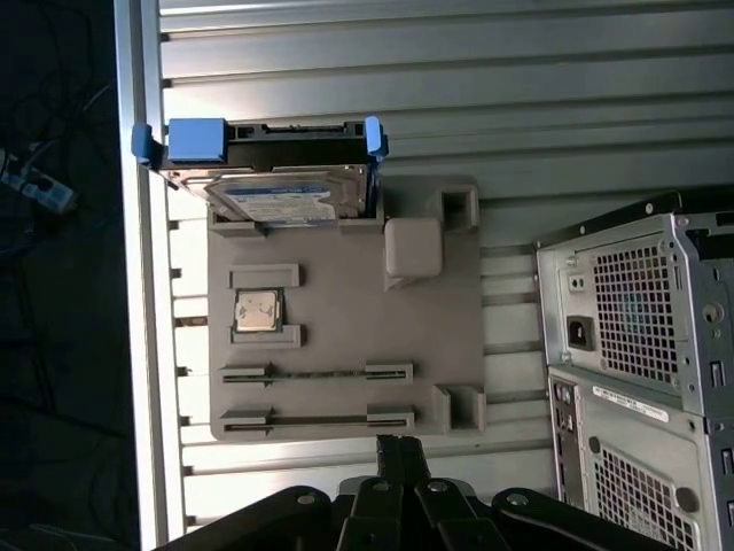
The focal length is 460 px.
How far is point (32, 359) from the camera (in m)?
1.16
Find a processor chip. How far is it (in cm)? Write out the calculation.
Position in the image: (258, 309)
Edge pixels: (235, 311), (281, 311)
Apparent span = 281 - 235 = 46 px
Actual span ≈ 3.5 cm
Depth = focal length × actual span / apparent span = 460 × 3.5 / 46 = 35.0 cm
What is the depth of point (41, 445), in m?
1.16
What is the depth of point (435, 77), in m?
0.38
